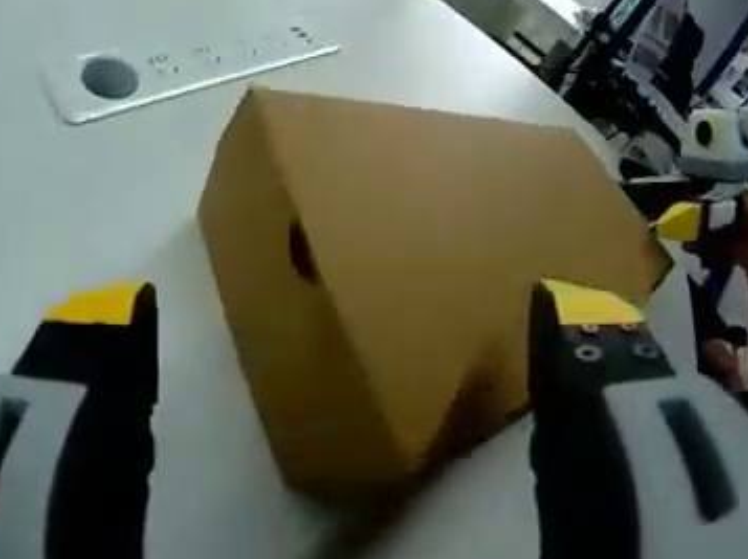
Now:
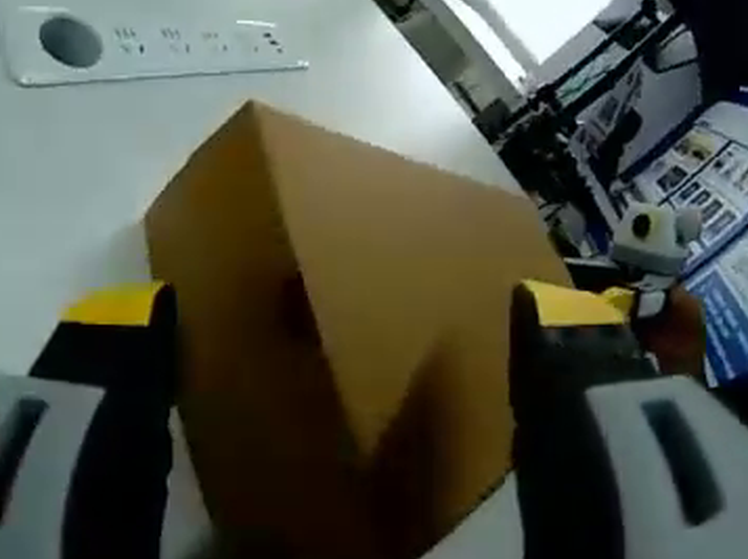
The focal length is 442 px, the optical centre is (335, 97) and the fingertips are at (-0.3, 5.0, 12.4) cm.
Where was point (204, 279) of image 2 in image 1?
[245, 256]
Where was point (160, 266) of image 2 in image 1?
[214, 248]
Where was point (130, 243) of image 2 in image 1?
[190, 235]
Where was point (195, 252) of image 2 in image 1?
[235, 233]
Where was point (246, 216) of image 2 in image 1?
[263, 194]
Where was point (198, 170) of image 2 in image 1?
[223, 160]
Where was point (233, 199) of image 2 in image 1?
[251, 180]
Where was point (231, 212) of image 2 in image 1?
[253, 193]
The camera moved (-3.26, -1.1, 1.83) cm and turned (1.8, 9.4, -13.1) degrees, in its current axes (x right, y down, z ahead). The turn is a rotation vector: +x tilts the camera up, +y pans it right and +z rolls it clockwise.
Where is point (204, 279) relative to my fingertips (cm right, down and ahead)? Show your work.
In image 1: (245, 256)
Lens distortion: noticeable, but triangulation still works here
Without the rotation = (245, 256) rotated by (-1.8, -9.4, 13.1) degrees = (127, 246)
Shift in x = 127 - 204 = -77 px
Pixels from centre = 127 - 335 = -208 px
Depth = (focal length * move right - pixels from centre * move ahead) / shift = (442 * (-3.26) - (-208) * 1.83) / (-77) = (-1440.92 - (-380.64)) / (-77) = -1060.28 / (-77) = 13.8 cm
Right of the camera ≈ -4.5 cm
Down from the camera ≈ 6.3 cm
From the fingertips = (right, down, depth) - fingertips = (-4.5, 6.3, 13.8) - (-0.3, 5.0, 12.4) = (-4.2, 1.3, 1.4) cm
Would closing now pinch that exact spot? maybe
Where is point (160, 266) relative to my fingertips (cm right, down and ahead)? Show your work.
In image 1: (214, 248)
Lens distortion: too large to triangulate
Estimated depth ≈ 16.4 cm
Right of the camera ≈ -7.3 cm
Down from the camera ≈ 7.1 cm
From the fingertips = (right, down, depth) - fingertips = (-7.3, 7.1, 16.4) - (-0.3, 5.0, 12.4) = (-7.0, 2.1, 4.0) cm
Would closing now pinch that exact spot? no
